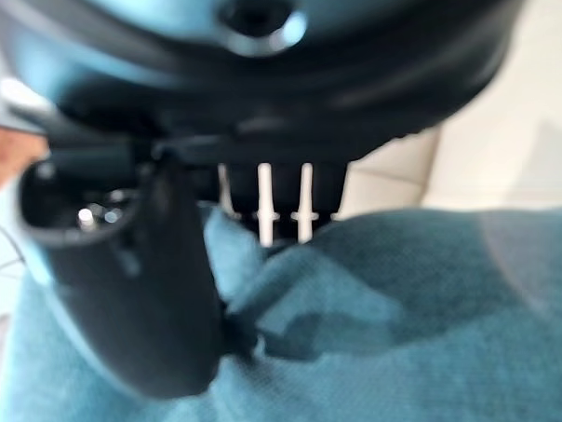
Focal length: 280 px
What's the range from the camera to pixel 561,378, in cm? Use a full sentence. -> Pixel 561,378 lies at roughly 7.2 cm from the camera.
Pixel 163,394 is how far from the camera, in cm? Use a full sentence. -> The camera is separated from pixel 163,394 by 7.8 cm.
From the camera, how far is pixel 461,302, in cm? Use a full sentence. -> Measured from the camera, pixel 461,302 is 8.5 cm away.
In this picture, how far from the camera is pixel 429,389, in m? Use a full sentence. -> Along the camera's viewing axis, pixel 429,389 is 0.076 m out.
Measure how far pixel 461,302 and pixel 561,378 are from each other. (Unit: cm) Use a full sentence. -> Measured point to point, pixel 461,302 and pixel 561,378 are 3.0 cm apart.
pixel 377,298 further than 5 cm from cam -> Yes
